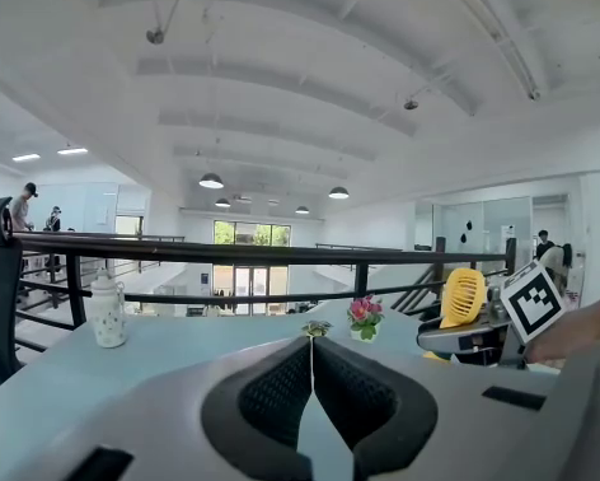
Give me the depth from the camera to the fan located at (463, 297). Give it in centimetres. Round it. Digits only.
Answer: 20
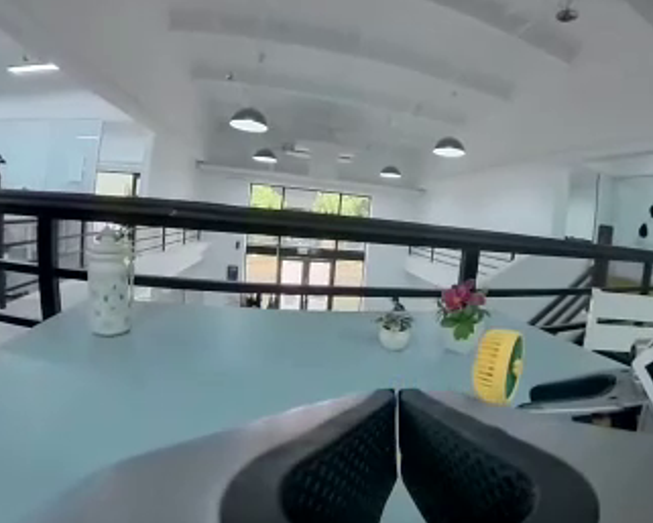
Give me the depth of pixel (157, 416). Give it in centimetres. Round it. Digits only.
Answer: 35
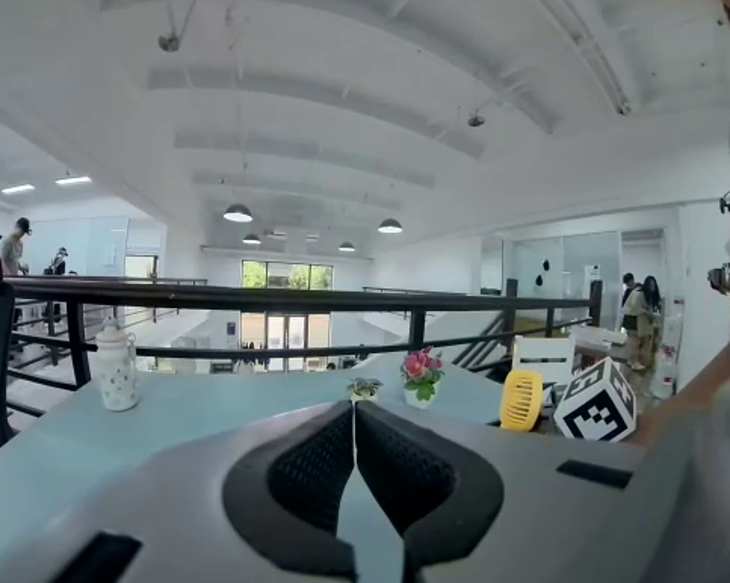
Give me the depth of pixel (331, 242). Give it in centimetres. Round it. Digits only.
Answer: 664
